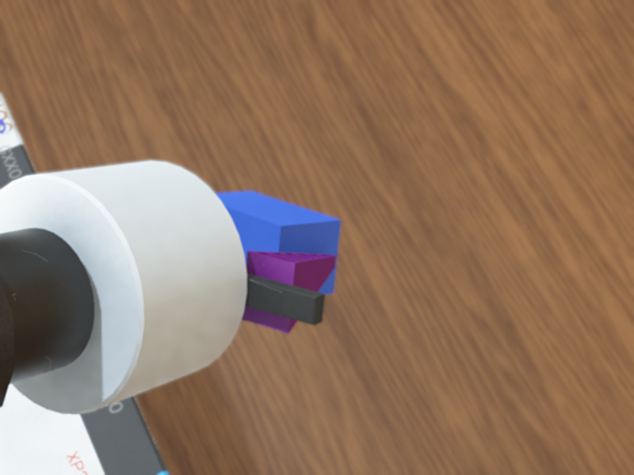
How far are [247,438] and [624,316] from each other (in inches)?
18.70

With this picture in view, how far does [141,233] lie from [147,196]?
0.059 feet

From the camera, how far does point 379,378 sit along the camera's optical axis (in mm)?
1259

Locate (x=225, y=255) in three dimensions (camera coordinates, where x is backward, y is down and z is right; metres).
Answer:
(-0.353, 0.006, -0.030)

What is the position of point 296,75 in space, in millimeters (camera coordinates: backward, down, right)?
(-1432, -216, -27)

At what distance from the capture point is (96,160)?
4.508 ft

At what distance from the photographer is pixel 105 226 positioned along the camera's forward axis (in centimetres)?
32.2

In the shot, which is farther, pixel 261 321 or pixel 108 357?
pixel 261 321

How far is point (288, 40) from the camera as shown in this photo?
4.774ft

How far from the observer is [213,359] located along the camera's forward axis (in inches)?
14.61

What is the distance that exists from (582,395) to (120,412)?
2.641ft

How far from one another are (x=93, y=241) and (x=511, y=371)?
998 millimetres

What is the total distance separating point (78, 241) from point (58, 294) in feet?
0.072

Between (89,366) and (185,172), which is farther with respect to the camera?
(185,172)

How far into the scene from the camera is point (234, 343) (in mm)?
1274

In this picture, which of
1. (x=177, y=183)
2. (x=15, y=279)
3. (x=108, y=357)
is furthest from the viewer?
(x=177, y=183)

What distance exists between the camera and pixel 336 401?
4.089 ft

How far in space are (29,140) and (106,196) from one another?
3.629 feet

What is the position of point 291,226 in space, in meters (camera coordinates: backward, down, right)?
(-0.405, -0.004, -0.010)

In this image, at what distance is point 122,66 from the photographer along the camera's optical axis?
4.705ft

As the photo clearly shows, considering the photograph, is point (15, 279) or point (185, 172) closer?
point (15, 279)

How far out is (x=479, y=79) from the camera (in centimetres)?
143.4

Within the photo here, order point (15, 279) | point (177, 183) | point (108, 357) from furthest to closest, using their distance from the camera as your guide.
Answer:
point (177, 183), point (108, 357), point (15, 279)
